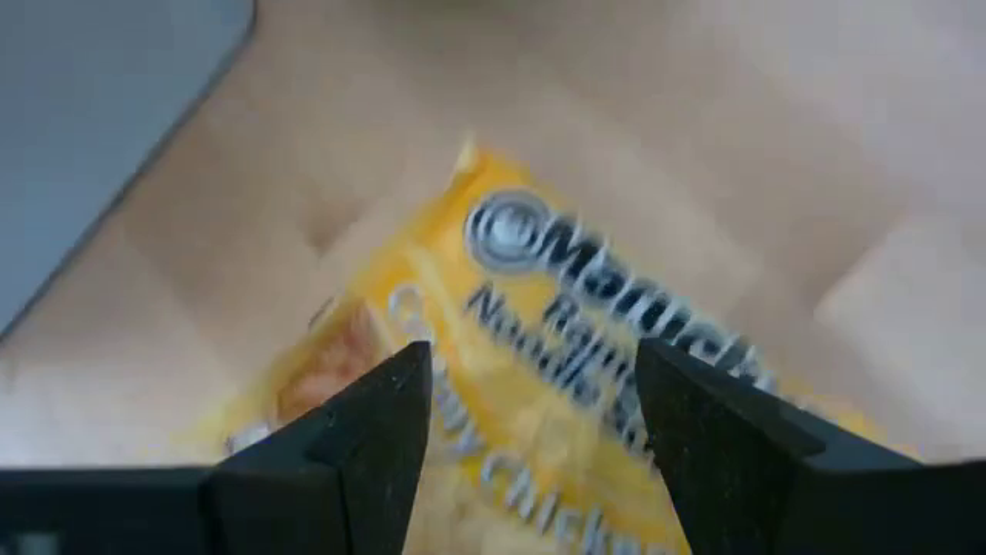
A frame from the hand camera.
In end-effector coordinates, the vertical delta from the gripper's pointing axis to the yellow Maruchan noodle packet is 0.003 metres up.
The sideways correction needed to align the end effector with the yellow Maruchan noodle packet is 0.008 metres to the left.
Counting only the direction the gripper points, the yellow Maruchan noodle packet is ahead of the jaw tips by 0.041 metres.
